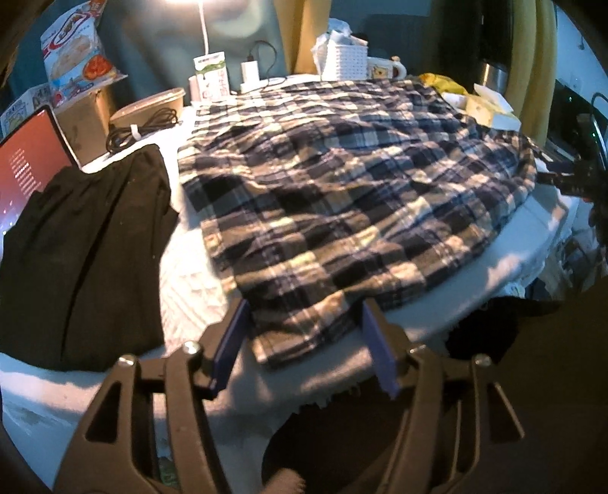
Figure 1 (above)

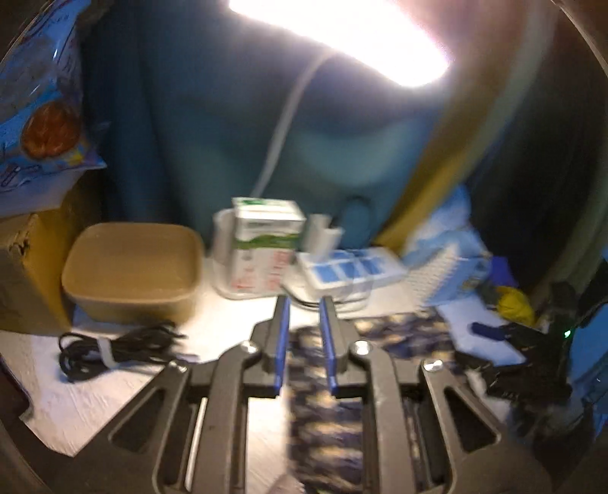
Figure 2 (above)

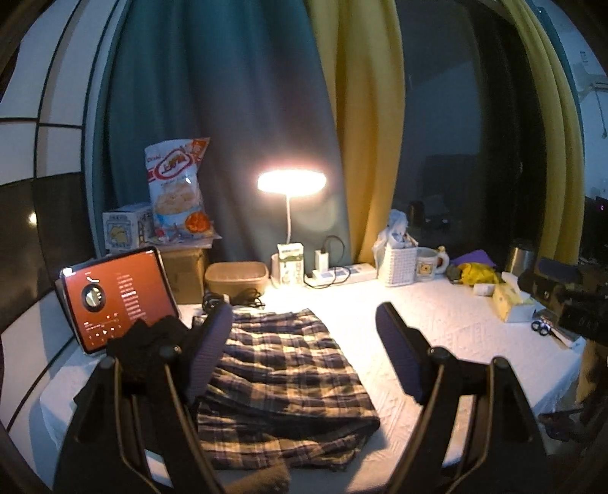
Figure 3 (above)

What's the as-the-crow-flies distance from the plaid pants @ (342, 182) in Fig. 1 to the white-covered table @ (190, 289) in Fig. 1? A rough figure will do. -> 14 centimetres.
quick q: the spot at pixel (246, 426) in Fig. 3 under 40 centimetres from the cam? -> Yes.
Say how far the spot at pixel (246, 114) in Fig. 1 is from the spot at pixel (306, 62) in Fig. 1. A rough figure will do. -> 32 centimetres.
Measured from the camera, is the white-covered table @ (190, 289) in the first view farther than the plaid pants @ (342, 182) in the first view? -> No.
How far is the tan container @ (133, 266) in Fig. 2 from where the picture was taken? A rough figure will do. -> 22 centimetres.
